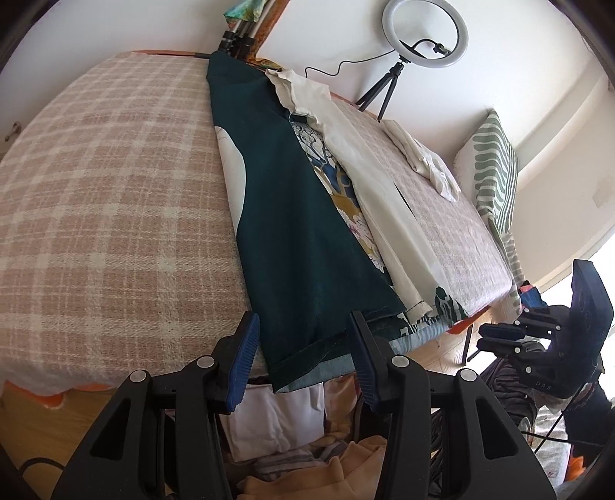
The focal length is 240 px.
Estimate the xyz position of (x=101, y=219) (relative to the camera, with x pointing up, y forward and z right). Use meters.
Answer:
(0.024, 0.115, -0.136)

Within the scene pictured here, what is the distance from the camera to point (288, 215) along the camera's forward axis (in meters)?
0.177

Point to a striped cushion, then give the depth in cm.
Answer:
(496, 169), 69.4 cm

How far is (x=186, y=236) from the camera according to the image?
0.466 feet

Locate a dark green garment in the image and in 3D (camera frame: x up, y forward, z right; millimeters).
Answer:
(284, 215), at (30, 175, -14)

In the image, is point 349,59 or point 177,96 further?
point 349,59

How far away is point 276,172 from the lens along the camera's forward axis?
19.9 centimetres

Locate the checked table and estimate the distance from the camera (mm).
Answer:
[107,200], 123 mm

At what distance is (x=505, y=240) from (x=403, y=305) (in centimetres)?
128.1

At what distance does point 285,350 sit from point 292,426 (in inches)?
15.40

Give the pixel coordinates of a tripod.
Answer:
(423, 34)

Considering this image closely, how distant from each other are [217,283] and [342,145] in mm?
270

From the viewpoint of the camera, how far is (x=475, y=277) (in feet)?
1.145

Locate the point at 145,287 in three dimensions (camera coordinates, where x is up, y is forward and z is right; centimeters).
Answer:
(-1.8, 11.3, -9.1)

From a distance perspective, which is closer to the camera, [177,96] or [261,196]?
[261,196]

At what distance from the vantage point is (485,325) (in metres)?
0.194

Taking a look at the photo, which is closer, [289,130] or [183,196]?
[183,196]

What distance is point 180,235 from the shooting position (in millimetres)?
140

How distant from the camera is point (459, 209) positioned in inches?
21.01

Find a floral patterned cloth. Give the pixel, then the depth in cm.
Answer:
(346,192), 25.1 cm

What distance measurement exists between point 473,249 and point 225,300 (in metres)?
0.518

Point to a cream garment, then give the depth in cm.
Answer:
(368, 180), 27.6 cm

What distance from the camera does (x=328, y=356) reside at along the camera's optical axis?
0.463ft
